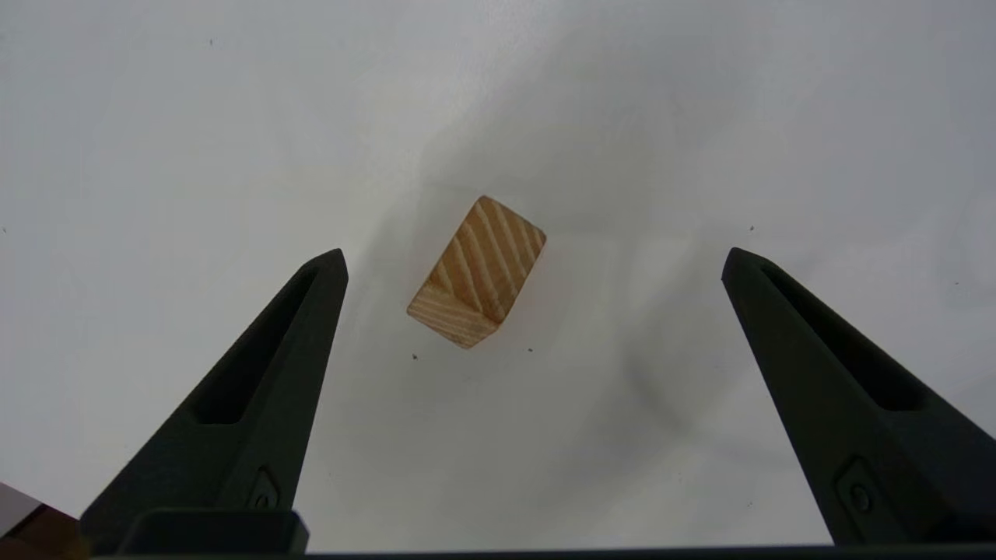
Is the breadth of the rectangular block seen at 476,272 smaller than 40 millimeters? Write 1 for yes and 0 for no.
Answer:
1
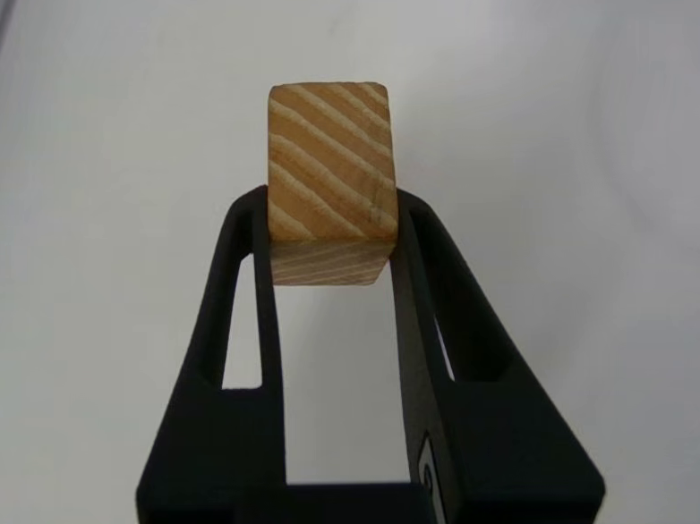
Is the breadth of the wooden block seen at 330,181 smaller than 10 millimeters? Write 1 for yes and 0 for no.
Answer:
0
